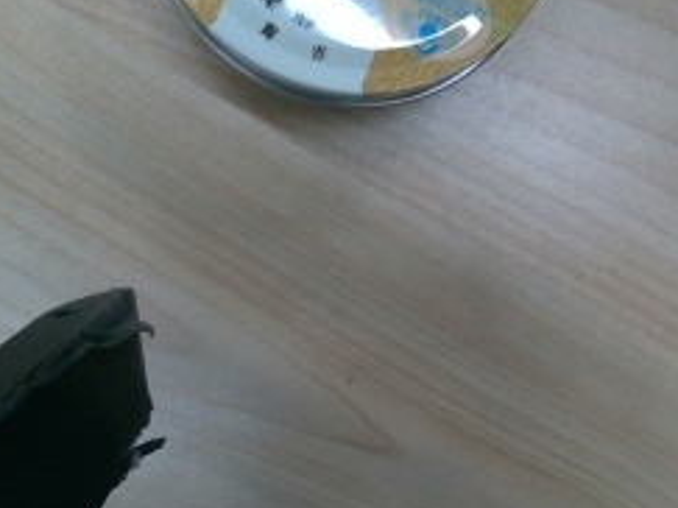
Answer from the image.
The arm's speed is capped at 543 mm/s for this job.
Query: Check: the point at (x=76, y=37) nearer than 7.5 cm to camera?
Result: Nope.
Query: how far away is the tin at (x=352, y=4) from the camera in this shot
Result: 9.7 cm.
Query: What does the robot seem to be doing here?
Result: It seems to be moving over a table near a round tin, perhaps to pick it up.
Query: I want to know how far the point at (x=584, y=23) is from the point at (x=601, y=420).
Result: 9.0 cm.
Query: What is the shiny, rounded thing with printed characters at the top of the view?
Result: A round metal tin
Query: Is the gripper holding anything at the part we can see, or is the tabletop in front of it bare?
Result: The tabletop there is bare
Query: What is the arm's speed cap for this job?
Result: 543 mm/s
